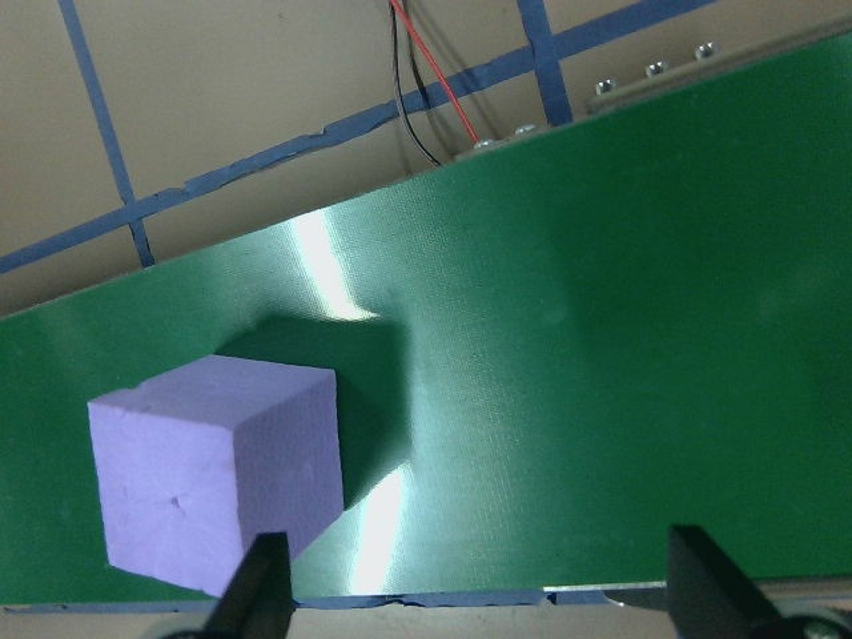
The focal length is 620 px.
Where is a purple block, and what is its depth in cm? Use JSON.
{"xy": [214, 486], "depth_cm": 18.9}
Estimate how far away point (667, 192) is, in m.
0.180
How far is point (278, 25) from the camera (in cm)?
29.0
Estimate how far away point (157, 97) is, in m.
0.323
